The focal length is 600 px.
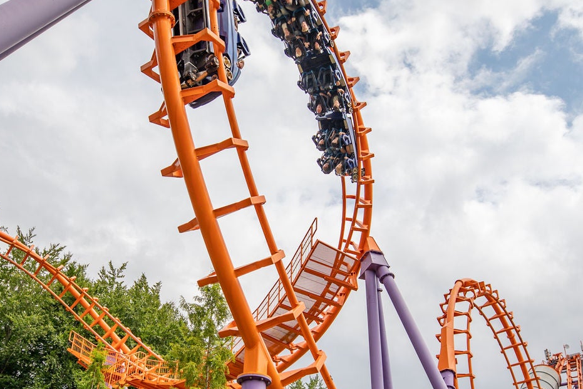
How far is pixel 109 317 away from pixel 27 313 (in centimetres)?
1404

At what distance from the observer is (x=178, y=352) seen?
13316mm

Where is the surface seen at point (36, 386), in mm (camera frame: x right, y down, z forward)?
(-11435, 8581, 25327)

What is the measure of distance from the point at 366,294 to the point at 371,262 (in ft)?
1.89

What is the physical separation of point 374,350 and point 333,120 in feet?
13.2

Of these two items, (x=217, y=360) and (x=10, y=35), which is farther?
(x=217, y=360)

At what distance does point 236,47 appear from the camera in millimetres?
7399

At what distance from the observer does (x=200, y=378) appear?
41.8ft

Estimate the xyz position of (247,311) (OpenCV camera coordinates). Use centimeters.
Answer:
(-48, 125, 624)

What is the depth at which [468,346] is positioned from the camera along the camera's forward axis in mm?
13548

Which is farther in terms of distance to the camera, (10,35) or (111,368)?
(111,368)

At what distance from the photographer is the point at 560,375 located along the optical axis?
31.3m

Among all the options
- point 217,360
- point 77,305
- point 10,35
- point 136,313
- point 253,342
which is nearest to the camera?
point 10,35

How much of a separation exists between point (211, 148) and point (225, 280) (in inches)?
56.0

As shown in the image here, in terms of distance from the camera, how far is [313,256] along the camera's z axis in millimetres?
10193

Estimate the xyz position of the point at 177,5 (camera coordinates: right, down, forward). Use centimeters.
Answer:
(-122, -195, 649)

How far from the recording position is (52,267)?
56.8 ft

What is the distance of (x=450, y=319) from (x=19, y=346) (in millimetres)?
22598

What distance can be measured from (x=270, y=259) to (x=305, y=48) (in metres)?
4.80

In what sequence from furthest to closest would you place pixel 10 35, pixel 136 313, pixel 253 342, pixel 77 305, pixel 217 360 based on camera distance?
pixel 136 313
pixel 77 305
pixel 217 360
pixel 253 342
pixel 10 35

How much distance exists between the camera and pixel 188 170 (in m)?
6.27

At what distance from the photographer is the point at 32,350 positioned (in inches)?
1108
